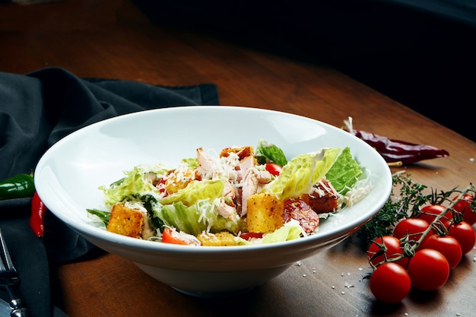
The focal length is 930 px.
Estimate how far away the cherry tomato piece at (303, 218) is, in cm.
66.0
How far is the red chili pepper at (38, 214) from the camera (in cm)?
74.3
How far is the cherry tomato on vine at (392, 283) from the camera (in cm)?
65.3
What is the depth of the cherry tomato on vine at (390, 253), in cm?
69.6
